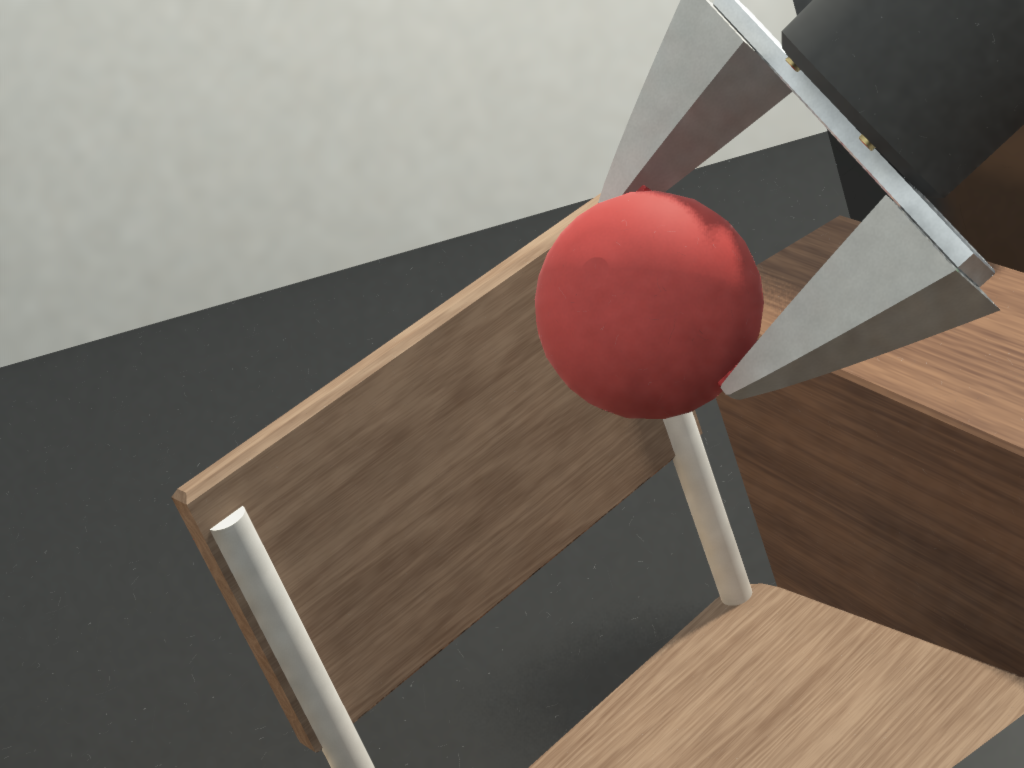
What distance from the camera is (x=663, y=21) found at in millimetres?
3302

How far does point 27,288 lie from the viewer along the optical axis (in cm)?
370.1

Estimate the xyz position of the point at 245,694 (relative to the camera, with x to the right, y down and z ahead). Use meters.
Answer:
(-0.381, 0.444, 2.396)

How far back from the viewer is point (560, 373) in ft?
1.51

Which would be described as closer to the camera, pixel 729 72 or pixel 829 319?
pixel 829 319

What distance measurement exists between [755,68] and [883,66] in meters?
0.06

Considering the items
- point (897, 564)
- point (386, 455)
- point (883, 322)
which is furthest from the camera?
point (897, 564)

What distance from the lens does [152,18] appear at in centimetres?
336.7

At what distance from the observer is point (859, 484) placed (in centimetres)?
147.8

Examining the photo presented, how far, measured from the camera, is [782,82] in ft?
1.57

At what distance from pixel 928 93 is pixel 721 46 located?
2.68 inches

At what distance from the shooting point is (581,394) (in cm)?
46.1

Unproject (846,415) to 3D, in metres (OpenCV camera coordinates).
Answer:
(0.286, 0.027, 1.434)

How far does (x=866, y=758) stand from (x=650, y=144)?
87.2 centimetres

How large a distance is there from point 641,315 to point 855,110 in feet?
0.25

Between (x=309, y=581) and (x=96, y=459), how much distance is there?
2157 mm

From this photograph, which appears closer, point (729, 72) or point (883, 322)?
point (883, 322)

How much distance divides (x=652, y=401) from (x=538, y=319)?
0.04 meters

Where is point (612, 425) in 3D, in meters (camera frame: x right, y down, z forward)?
(0.080, 0.033, 1.328)

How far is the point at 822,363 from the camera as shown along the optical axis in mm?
439

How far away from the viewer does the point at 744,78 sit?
469 mm

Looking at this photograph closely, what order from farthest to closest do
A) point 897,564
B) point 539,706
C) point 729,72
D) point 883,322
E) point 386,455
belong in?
point 539,706 > point 897,564 > point 386,455 > point 729,72 > point 883,322
